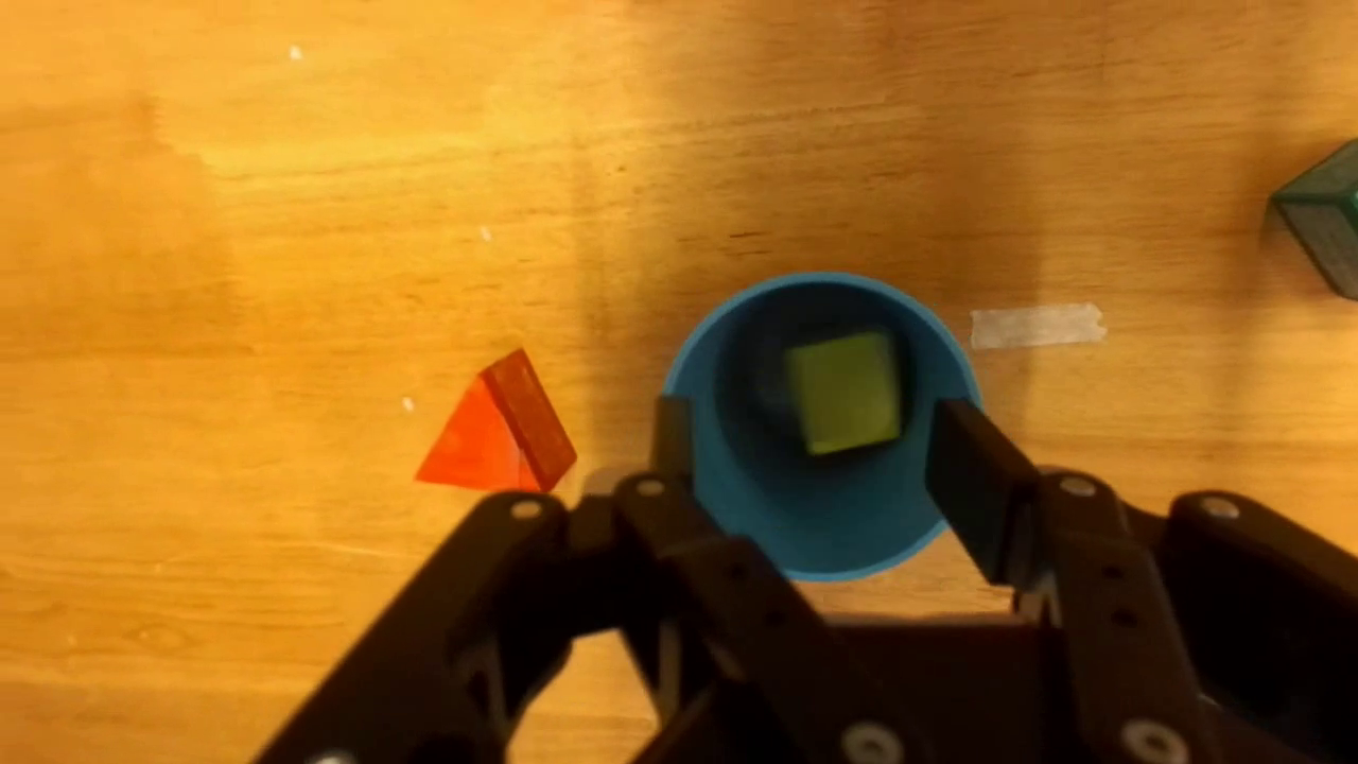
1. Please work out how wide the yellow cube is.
About 3.5 centimetres.
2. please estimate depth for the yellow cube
About 25.0 centimetres.
